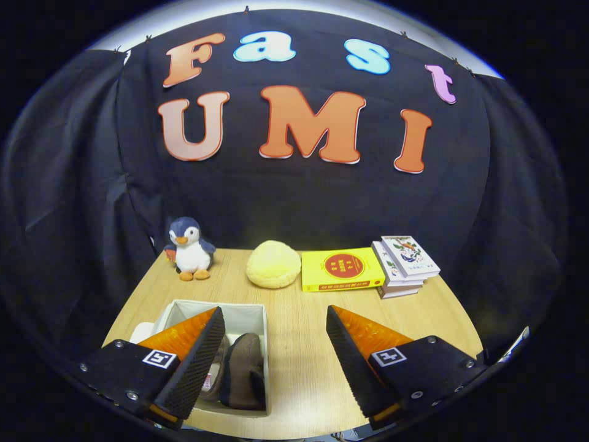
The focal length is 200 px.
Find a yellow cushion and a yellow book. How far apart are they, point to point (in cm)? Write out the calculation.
Yellow cushion: pixel (275, 259), depth: about 57.0 cm
Yellow book: pixel (346, 269), depth: about 61.4 cm
Difference across the image: about 23.4 cm
Depth difference = 61.4 - 57.0 = 4.4 cm
Total distance = sqrt(difference across the image^2 + depth difference^2) = sqrt(23.4^2 + 4.4^2) = 23.8 cm
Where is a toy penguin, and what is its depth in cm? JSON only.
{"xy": [193, 253], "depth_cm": 59.6}
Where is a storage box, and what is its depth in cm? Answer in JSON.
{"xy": [245, 315], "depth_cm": 36.0}
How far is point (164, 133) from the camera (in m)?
0.658
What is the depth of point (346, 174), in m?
0.698
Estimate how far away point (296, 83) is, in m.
0.523
